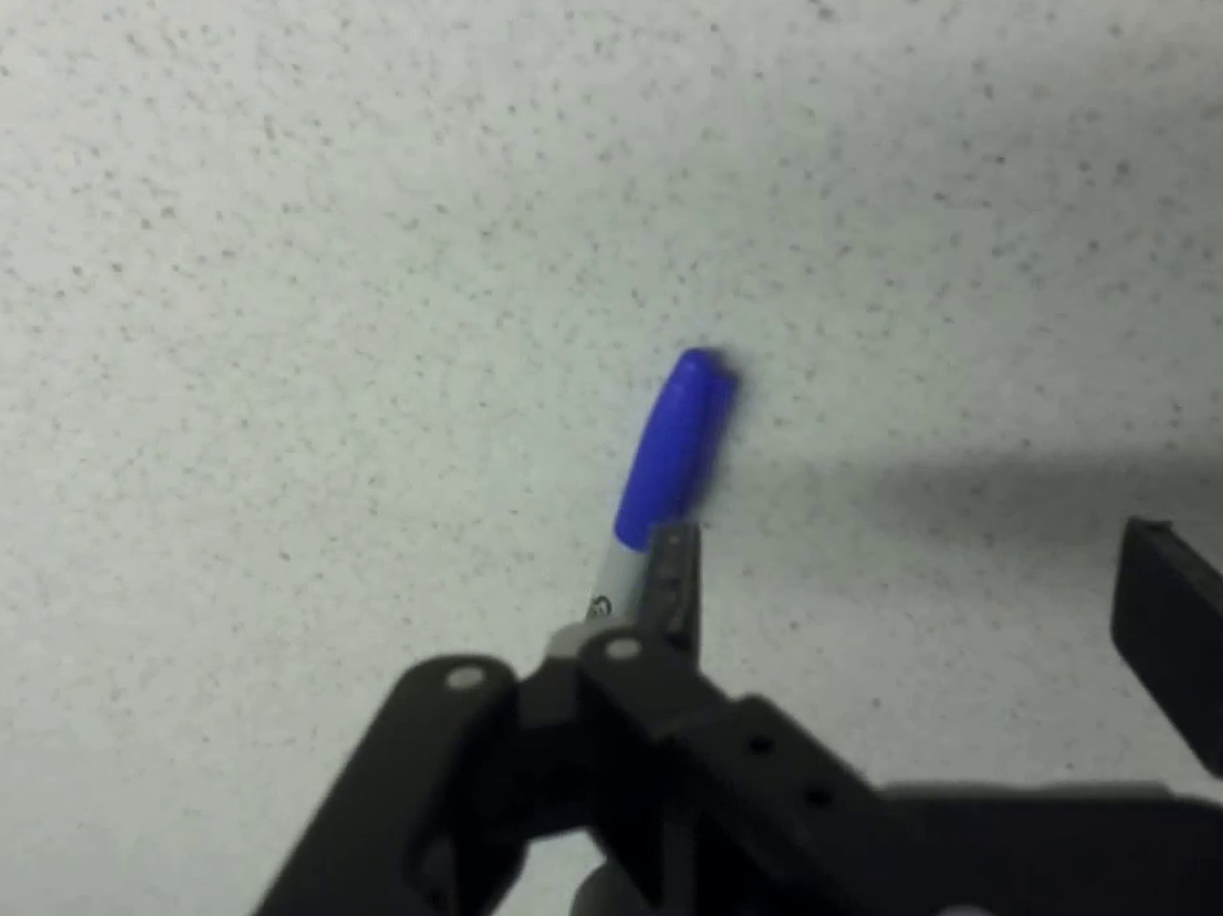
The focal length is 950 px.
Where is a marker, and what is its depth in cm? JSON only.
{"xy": [695, 398], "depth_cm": 20.1}
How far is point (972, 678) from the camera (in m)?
0.24
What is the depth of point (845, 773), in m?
0.09
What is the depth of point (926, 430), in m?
0.20
